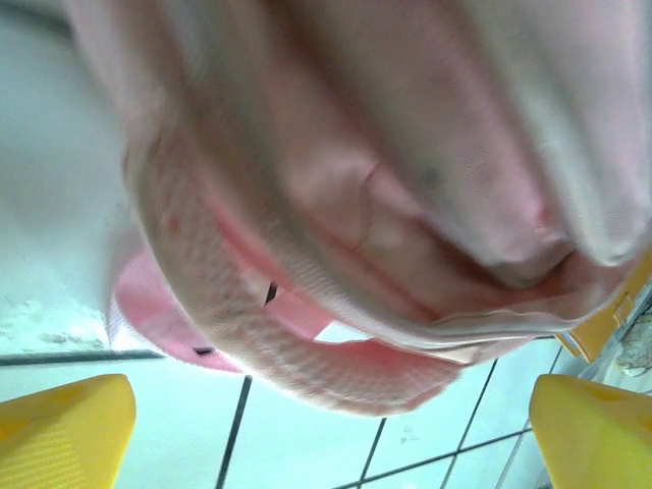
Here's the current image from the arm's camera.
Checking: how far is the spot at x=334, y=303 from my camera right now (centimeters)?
10.0 centimeters
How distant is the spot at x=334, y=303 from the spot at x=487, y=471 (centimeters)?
34.7 centimeters
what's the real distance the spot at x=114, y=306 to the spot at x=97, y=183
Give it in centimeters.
4.2 centimeters
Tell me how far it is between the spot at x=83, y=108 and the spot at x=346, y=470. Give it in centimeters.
23.3 centimeters
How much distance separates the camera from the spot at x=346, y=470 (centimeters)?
24.3 centimeters
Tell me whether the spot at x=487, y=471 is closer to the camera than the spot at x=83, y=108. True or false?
false
